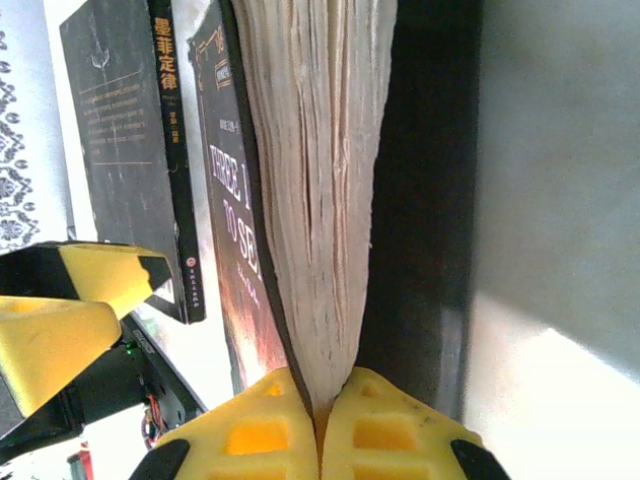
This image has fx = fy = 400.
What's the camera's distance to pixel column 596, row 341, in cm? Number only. 9.5
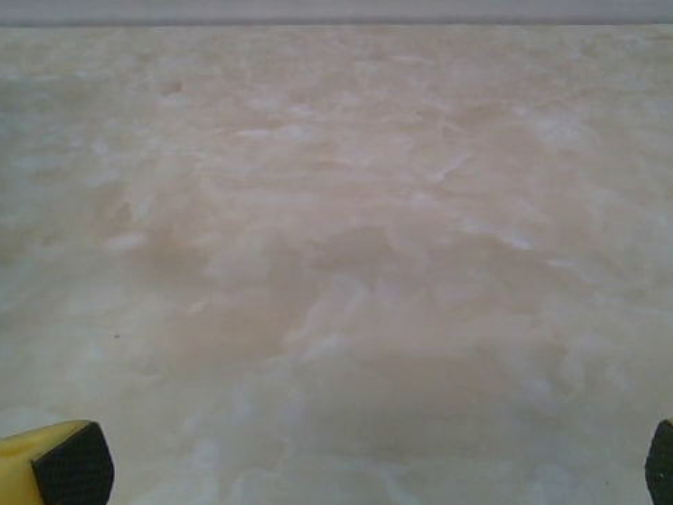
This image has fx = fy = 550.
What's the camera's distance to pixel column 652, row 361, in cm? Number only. 19.6
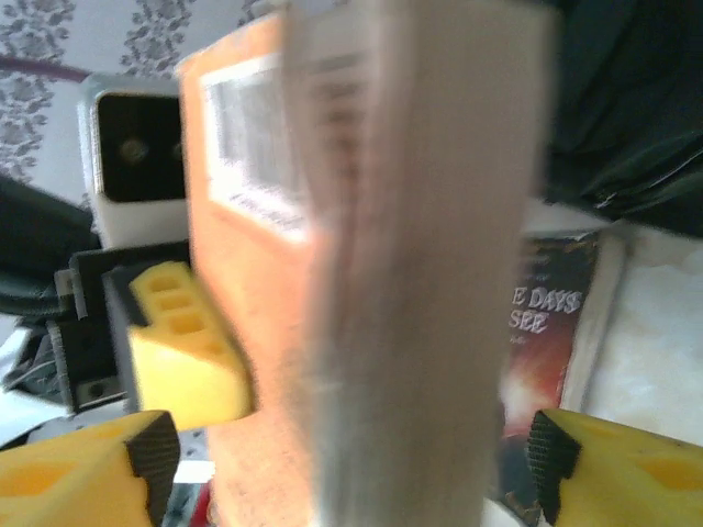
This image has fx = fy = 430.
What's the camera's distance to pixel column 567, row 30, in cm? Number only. 22.7
